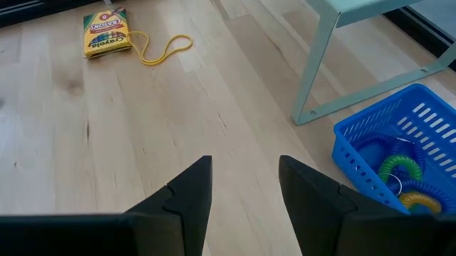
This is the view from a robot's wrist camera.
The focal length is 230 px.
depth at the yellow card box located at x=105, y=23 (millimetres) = 386
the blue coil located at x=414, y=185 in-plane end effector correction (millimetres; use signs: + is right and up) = +165, -71
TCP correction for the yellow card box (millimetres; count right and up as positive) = -216, +83
